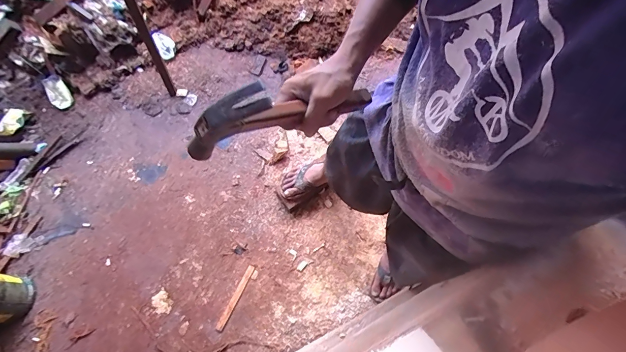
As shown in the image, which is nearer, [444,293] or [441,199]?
[441,199]

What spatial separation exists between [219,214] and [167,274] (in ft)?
0.967

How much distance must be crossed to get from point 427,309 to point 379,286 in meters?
0.778

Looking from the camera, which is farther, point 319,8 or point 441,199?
point 319,8

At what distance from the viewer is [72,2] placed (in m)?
1.604

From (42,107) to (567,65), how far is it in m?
2.155

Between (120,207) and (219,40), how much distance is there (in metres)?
0.937

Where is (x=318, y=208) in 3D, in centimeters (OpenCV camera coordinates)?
(2.2, 13.3, 136.0)

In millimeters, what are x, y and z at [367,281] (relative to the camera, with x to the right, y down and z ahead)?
(204, 397, 1239)

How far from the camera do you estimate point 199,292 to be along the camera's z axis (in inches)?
49.13

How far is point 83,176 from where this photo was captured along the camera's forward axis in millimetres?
1464

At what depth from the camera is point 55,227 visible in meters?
1.366

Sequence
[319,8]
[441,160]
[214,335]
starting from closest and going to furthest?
[441,160]
[214,335]
[319,8]

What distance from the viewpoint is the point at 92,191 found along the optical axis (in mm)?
1425

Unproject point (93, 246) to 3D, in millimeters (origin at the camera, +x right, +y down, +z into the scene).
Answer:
(-875, 282, 1309)

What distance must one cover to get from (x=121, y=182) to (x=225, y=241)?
546mm

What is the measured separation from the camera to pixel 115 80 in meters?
1.636

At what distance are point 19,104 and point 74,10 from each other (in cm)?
58.2

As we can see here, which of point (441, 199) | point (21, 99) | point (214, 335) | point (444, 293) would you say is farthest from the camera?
point (21, 99)

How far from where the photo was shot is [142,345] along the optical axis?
3.890 ft

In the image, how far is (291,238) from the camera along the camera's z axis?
4.303 feet

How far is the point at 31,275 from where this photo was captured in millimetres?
1295

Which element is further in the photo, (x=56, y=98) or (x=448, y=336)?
(x=56, y=98)
